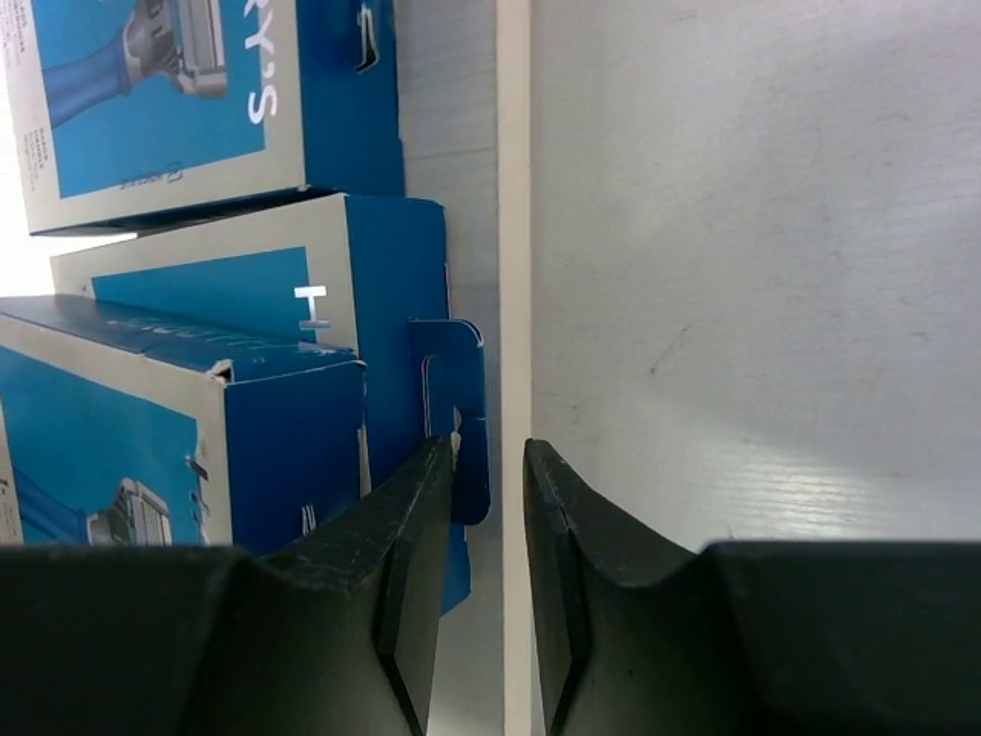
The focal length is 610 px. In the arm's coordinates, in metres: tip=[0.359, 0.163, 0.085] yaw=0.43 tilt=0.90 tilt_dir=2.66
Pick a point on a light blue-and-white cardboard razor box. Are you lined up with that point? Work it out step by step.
Light blue-and-white cardboard razor box: at (230, 292)
Where the gripper would land if lowered vertically: (479, 440)
Error right in the image ≈ -0.067 m
Error up in the image ≈ 0.034 m
Image right, in the arm's axes = (cos(yaw), sin(yaw)) = (cos(0.43), sin(0.43)) = (0.909, 0.417)
Image up, in the arm's axes = (-sin(yaw), cos(yaw)) = (-0.417, 0.909)
Move = error right × image right + error up × image up = -0.067 × (0.909, 0.417) + 0.034 × (-0.417, 0.909) = (-0.075, 0.003) m
New position = tip + move = (0.359, 0.163) + (-0.075, 0.003) = (0.284, 0.166) m
Distance to move = √((-0.075)² + 0.003²) = 0.075 m
Lined up (within 0.02 m)? 0.075 ≥ 0.02, so no
